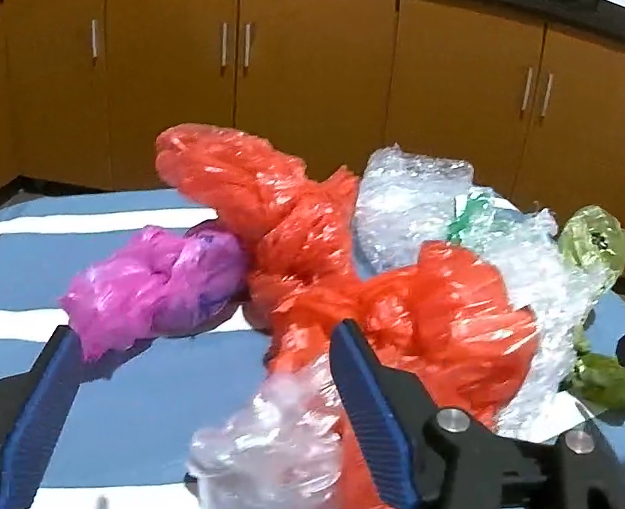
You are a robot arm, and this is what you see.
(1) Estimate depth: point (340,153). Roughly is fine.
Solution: about 117 centimetres
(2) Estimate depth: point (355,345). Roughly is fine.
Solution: about 11 centimetres
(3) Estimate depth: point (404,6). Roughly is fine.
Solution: about 96 centimetres
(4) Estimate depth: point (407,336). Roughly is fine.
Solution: about 22 centimetres
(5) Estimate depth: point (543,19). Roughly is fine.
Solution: about 92 centimetres
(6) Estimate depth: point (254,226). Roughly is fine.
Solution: about 27 centimetres
